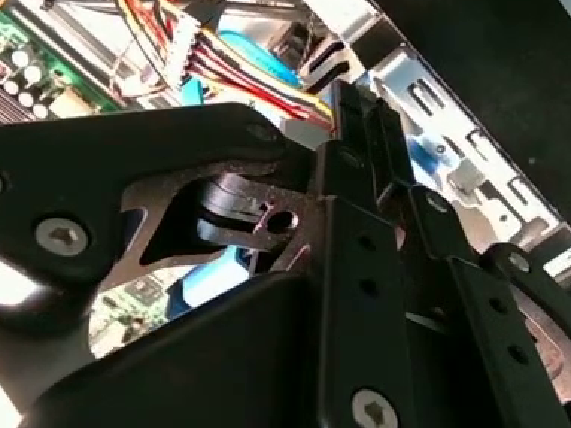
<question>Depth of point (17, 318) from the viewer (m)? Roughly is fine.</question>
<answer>About 0.07 metres.</answer>
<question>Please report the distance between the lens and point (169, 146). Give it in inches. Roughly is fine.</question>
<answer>About 4 inches.</answer>
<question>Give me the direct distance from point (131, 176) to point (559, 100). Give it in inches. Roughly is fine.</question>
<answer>About 5 inches.</answer>
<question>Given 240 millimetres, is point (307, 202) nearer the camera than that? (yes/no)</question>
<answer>Yes.</answer>
